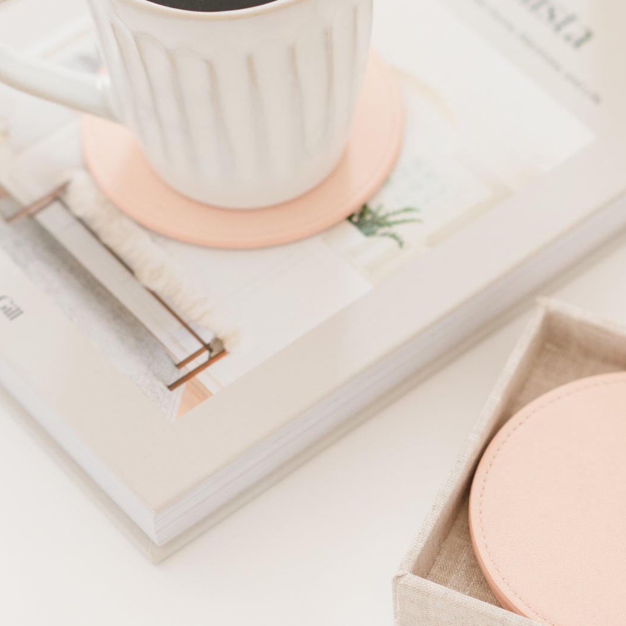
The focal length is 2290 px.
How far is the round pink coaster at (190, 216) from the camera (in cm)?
69.7
